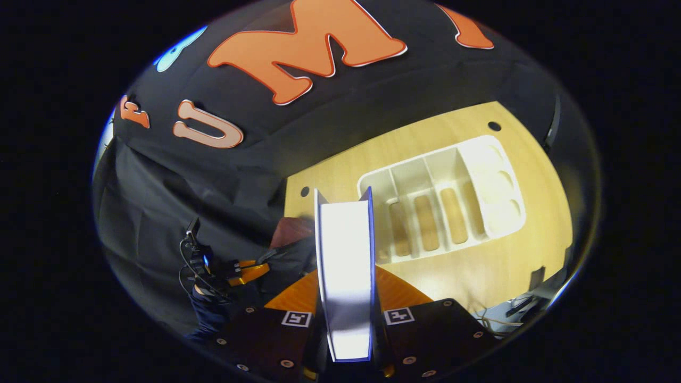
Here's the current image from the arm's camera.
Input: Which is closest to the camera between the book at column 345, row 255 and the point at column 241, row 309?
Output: The point at column 241, row 309 is nearer.
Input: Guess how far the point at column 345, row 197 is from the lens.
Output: Depth: 63.6 cm.
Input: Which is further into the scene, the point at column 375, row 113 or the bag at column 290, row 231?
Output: The bag at column 290, row 231, it's more distant.
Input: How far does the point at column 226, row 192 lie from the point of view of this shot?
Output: The camera is 73.2 cm from the point at column 226, row 192.
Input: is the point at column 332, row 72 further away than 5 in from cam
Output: yes
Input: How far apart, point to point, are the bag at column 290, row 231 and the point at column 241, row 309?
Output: About 53.2 cm apart.
